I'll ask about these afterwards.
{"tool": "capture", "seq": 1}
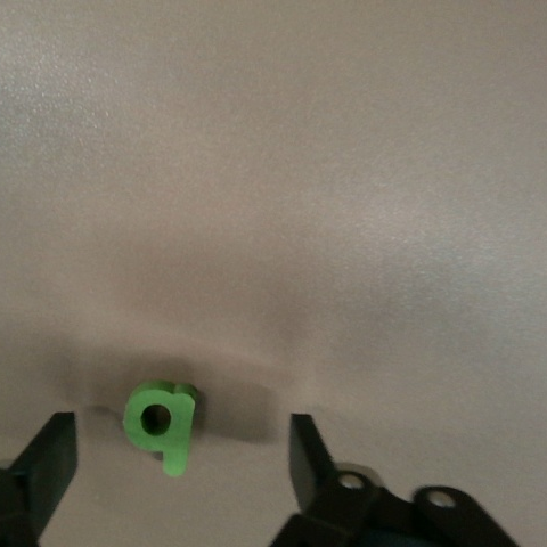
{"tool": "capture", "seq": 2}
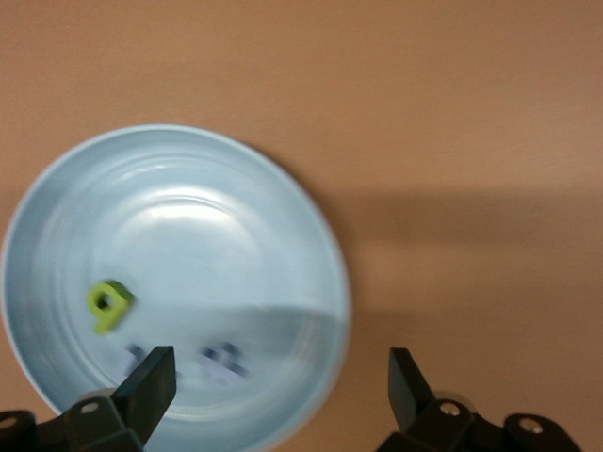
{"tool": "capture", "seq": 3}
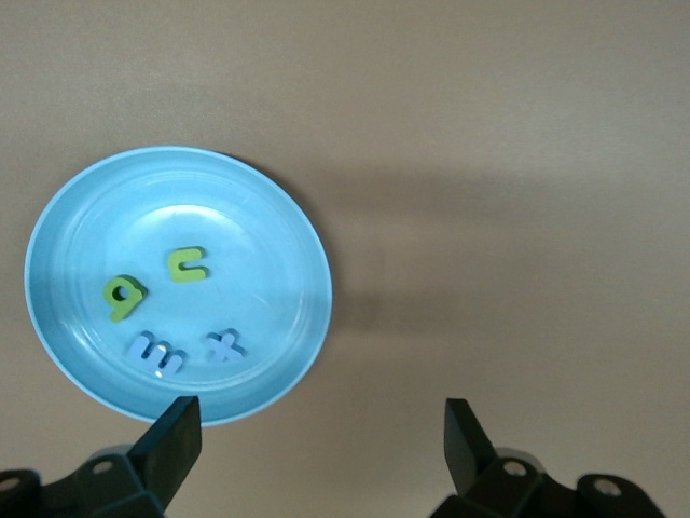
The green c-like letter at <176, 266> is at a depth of 28.9 cm.
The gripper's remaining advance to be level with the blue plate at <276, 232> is 13.8 cm.
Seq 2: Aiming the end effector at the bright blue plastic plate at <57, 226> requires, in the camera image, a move up.
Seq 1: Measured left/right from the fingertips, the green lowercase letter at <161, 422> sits 0.7 cm left.
